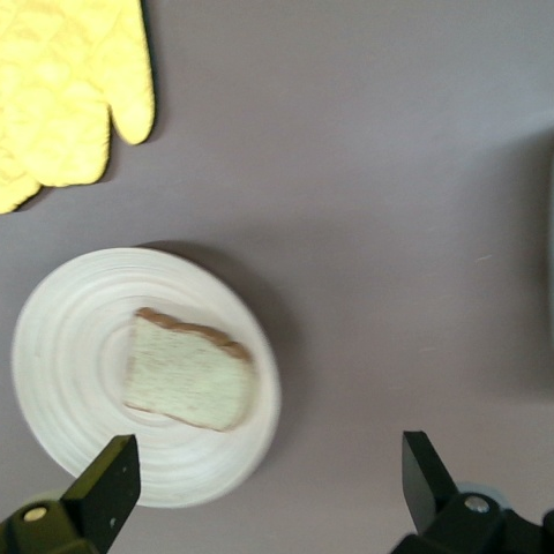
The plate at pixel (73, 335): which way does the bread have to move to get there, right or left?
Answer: Left.
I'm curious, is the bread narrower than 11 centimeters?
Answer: No.
